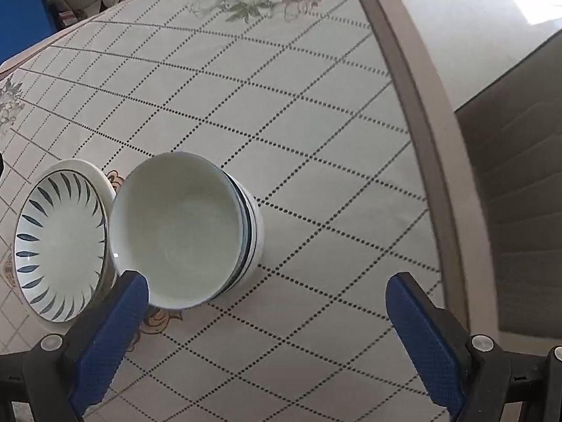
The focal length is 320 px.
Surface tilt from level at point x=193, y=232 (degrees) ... 15
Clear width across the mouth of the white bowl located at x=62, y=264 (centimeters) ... 17.6
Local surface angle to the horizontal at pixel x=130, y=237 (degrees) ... 72
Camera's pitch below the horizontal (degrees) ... 77
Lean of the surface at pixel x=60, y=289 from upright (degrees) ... 77
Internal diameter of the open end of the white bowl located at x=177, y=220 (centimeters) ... 10.6
